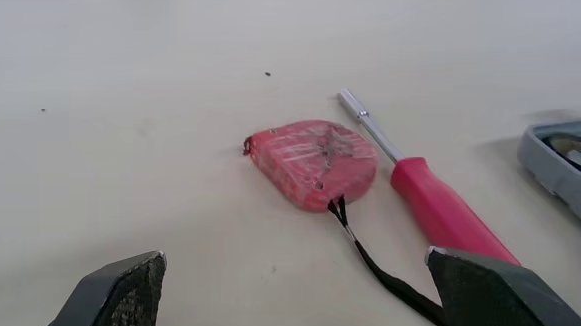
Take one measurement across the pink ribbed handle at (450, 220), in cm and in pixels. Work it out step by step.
Actual size ≈ 2.2 cm
Edge pixels: (430, 239), (467, 205)
Size in the image = √((467 - 430)² + (239 - 205)²) = 50 px
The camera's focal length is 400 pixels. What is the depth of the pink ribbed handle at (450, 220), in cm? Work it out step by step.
Distance from the camera = focal length · actual size / size in the image = 400 · 2.2 / 50 = 17.6 cm
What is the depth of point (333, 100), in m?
0.243
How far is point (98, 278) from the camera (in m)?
0.076
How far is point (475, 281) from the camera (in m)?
0.083
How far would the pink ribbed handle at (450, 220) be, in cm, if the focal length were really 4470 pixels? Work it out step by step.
Distance from the camera = focal length · actual size / size in the image = 4470 · 2.2 / 50 = 196.7 cm
